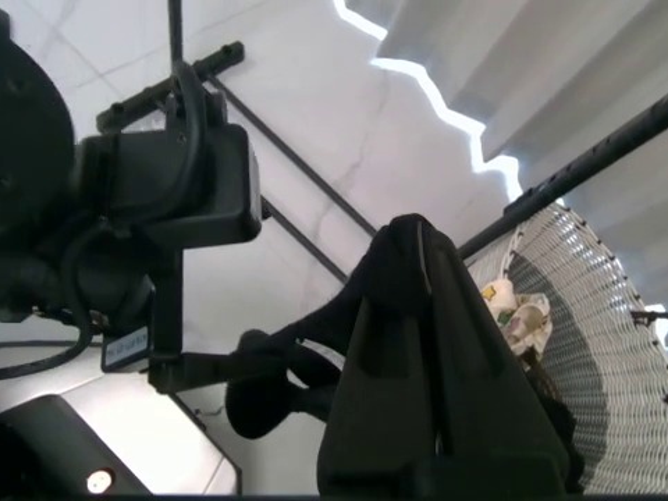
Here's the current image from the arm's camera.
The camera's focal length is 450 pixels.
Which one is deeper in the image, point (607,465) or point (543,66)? Point (543,66).
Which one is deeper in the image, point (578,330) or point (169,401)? Point (578,330).
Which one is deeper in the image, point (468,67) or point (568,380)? Point (468,67).
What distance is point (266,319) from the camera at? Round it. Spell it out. Ninety-seven centimetres.
